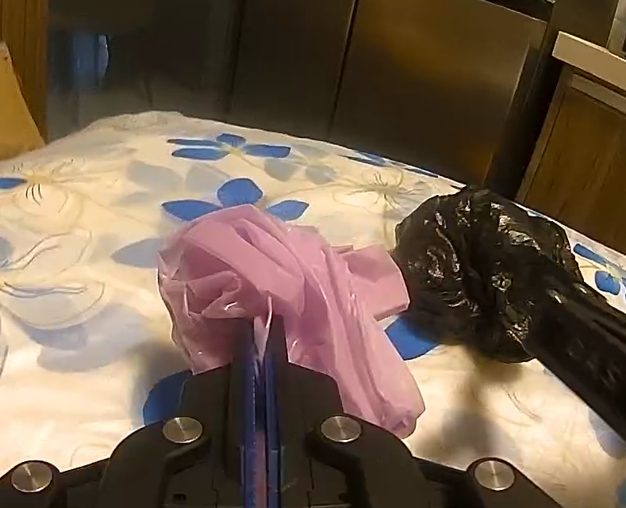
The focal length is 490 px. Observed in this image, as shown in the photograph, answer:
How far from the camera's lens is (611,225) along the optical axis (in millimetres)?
787

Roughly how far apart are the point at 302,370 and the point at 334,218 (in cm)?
22.3

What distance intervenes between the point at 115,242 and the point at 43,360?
0.293ft

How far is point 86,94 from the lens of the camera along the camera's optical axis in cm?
101.2

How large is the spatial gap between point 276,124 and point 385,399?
1.056 meters

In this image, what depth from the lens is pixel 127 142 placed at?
36.9 centimetres

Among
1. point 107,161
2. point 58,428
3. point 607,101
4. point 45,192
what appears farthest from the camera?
point 607,101

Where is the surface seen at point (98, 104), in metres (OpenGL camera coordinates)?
(-0.510, 0.357, -1.055)

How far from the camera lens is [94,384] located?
166 mm

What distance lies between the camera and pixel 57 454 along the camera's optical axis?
5.40 inches

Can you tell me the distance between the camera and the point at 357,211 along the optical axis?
0.337m

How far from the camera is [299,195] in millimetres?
341

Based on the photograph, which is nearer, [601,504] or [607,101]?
[601,504]

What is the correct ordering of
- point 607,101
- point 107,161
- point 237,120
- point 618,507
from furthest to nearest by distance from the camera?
1. point 237,120
2. point 607,101
3. point 107,161
4. point 618,507

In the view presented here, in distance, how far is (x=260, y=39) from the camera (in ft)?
3.520

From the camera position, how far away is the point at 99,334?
0.186m

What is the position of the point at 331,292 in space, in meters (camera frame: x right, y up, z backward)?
(0.005, -0.011, -0.138)

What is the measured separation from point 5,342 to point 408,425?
0.151 m

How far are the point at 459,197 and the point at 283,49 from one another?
0.905m

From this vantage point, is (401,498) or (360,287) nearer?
(401,498)

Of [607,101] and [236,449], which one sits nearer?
[236,449]

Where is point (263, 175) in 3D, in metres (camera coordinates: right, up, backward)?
(-0.036, 0.058, -0.360)

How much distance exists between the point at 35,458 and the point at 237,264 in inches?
3.78
